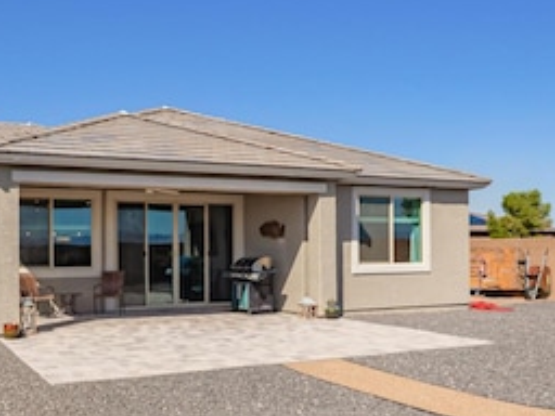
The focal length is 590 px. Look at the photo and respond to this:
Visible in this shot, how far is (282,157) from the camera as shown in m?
12.8

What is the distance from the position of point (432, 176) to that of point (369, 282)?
322cm

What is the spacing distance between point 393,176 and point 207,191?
452 cm

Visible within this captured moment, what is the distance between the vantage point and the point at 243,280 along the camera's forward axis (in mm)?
13631

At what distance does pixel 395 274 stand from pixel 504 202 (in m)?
30.1

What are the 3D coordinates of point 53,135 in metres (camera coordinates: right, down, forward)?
(-4.23, -1.35, 10.62)

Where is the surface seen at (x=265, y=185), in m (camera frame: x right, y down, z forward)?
(-0.34, -0.45, 12.74)

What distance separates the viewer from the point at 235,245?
15.1 metres

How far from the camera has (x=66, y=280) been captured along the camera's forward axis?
1273cm

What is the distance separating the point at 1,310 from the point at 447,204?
1134 cm

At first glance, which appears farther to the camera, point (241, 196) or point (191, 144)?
point (241, 196)

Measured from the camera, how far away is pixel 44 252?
12563 mm

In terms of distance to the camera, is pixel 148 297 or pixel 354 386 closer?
pixel 354 386

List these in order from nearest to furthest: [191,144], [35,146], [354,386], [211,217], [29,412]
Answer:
[29,412] → [354,386] → [35,146] → [191,144] → [211,217]

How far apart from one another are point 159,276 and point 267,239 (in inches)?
110

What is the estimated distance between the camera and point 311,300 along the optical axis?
1322 cm

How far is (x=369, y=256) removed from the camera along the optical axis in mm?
14797

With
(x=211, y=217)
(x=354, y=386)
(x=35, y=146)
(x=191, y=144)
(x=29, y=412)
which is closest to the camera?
(x=29, y=412)

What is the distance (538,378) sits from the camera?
8044 mm

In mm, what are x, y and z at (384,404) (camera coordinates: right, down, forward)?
(1095, 2116, 6508)

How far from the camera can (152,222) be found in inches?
546

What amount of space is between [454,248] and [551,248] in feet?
19.8

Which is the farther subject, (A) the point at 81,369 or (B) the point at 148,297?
(B) the point at 148,297
